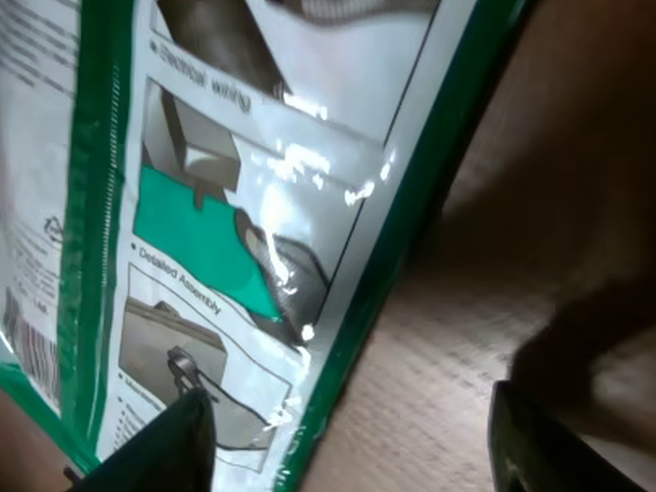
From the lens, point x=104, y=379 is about 0.158 m away.
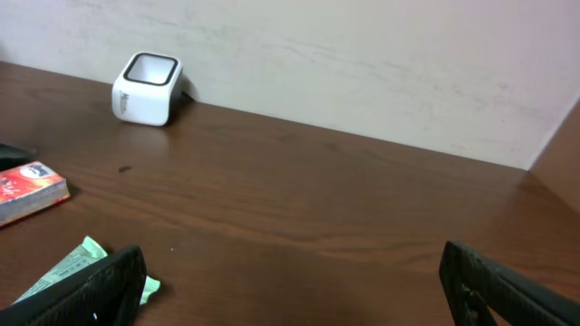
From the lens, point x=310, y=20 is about 0.523 m away.
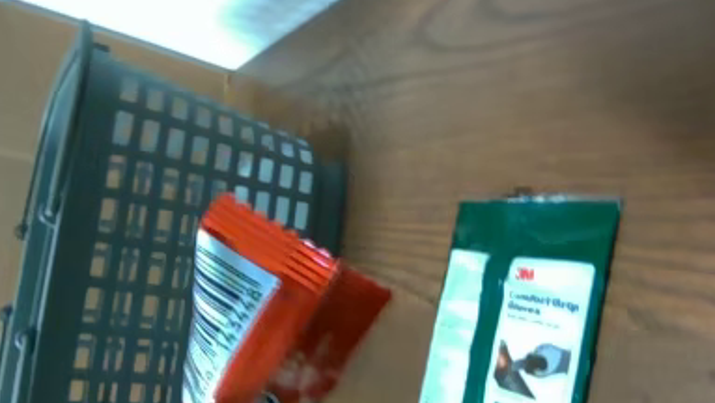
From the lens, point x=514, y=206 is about 0.431 m away.
